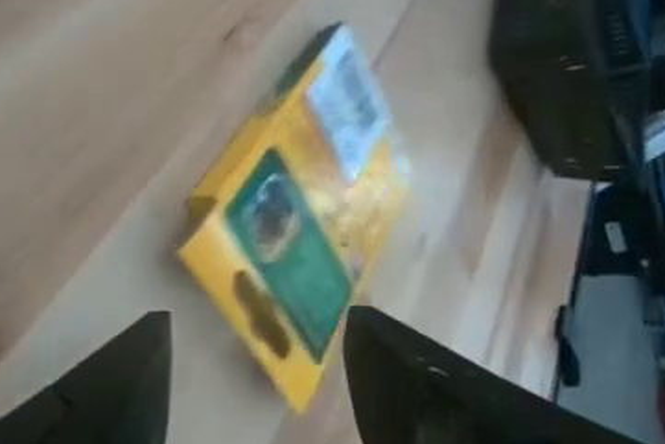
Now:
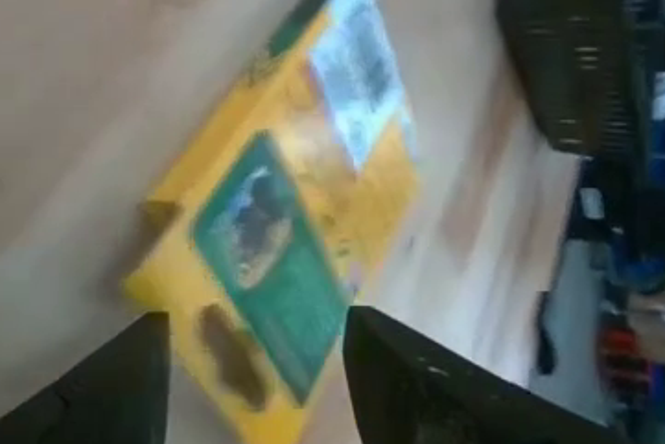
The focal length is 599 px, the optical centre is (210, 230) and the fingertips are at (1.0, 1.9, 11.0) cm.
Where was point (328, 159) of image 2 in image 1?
[327, 170]
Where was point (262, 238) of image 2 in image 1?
[277, 227]
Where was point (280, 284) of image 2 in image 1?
[294, 262]
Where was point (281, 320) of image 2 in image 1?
[296, 291]
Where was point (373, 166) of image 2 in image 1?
[366, 178]
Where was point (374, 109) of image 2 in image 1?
[364, 133]
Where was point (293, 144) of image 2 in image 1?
[298, 157]
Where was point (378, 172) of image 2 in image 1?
[371, 182]
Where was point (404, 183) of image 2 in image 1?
[395, 192]
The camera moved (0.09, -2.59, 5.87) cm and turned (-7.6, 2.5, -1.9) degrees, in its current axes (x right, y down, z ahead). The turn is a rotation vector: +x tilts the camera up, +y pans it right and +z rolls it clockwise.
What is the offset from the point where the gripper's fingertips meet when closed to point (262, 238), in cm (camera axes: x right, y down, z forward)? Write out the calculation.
Same point in image 1: (277, 227)
Lens distortion: small
Corrected for the turn = (277, 227) rotated by (7.6, -2.5, 1.9) degrees = (253, 149)
Shift in y = 149 - 238 = -89 px
Pixels from centre = 149 - 230 = -81 px
Depth = (focal length × move down - pixels from centre × move ahead) / shift = (599 × (-2.59) - (-81) × 5.87) / (-89) = (-1551.41 - (-475.47)) / (-89) = -1075.94 / (-89) = 12.1 cm
Right of the camera = (x - centre x) × depth / focal length = (262 - 210) × 12.1 / 599 = 1.1 cm
Down from the camera = (y - centre y) × depth / focal length = (238 - 230) × 12.1 / 599 = 0.2 cm
Offset = (right, down, depth) - fingertips = (1.1, 0.2, 12.1) - (1.0, 1.9, 11.0) = (0.1, -1.7, 1.1) cm
Between the fingers? no
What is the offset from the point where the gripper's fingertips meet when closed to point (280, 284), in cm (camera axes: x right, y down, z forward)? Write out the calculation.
Same point in image 1: (294, 262)
Lens distortion: small
Corrected for the turn = (294, 262) rotated by (7.6, -2.5, 1.9) degrees = (268, 185)
Shift in y = 185 - 284 = -99 px
Pixels from centre = 185 - 230 = -45 px
Depth = (focal length × move down - pixels from centre × move ahead) / shift = (599 × (-2.59) - (-45) × 5.87) / (-99) = (-1551.41 - (-264.15)) / (-99) = -1287.26 / (-99) = 13.0 cm
Right of the camera = (x - centre x) × depth / focal length = (280 - 210) × 13.0 / 599 = 1.5 cm
Down from the camera = (y - centre y) × depth / focal length = (284 - 230) × 13.0 / 599 = 1.2 cm
Offset = (right, down, depth) - fingertips = (1.5, 1.2, 13.0) - (1.0, 1.9, 11.0) = (0.5, -0.7, 2.0) cm
Between the fingers? no
